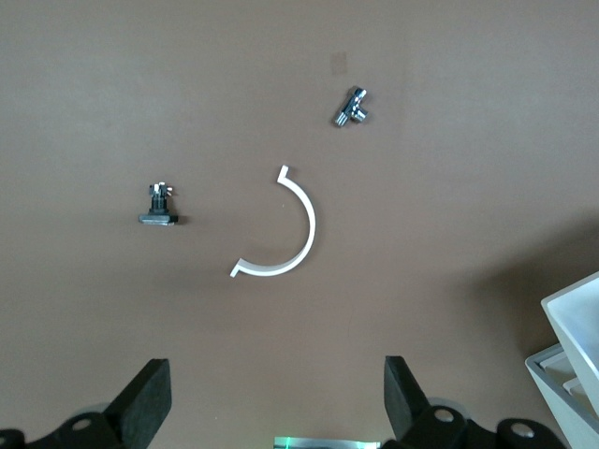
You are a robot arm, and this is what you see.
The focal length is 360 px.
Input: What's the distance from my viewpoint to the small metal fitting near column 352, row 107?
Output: Approx. 52.3 cm.
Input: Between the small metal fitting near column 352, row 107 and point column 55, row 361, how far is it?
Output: Approx. 67.7 cm.
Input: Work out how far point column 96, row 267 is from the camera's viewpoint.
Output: Approx. 60.8 cm.
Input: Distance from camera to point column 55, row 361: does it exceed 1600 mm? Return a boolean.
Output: False
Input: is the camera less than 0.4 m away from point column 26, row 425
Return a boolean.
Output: False
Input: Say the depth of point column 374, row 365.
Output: Approx. 62.0 cm.
